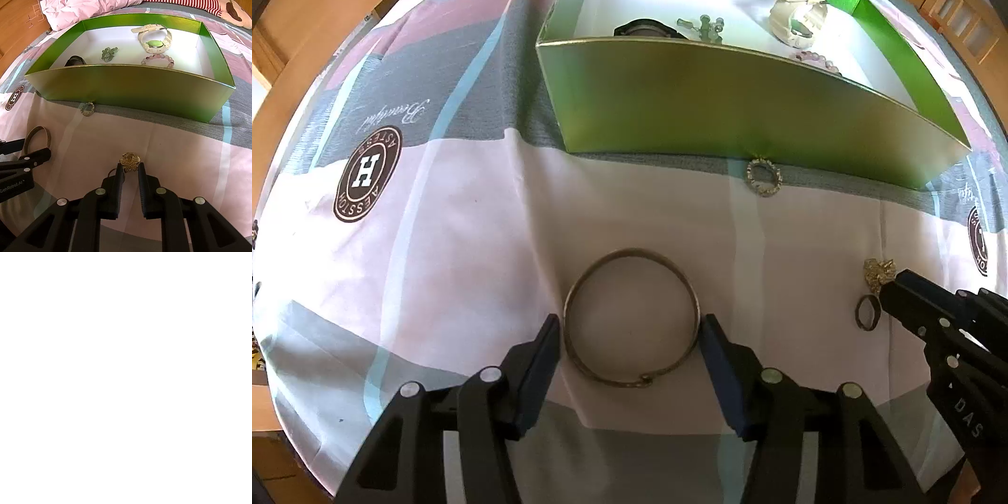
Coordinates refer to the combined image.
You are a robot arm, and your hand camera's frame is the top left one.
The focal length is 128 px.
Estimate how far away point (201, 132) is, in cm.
14.1
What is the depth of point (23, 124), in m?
0.184
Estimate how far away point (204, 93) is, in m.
0.101
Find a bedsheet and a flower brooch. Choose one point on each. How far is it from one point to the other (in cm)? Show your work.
Bedsheet: pixel (184, 156), depth ≈ 13.5 cm
Flower brooch: pixel (129, 162), depth ≈ 13.4 cm
Gap in the image plane ≈ 6.3 cm
Depth gap = 13.5 − 13.4 = 0.1 cm
Total distance = √(gap in the image plane² + depth gap²) = √(6.3² + 0.1²) = 6.3 cm
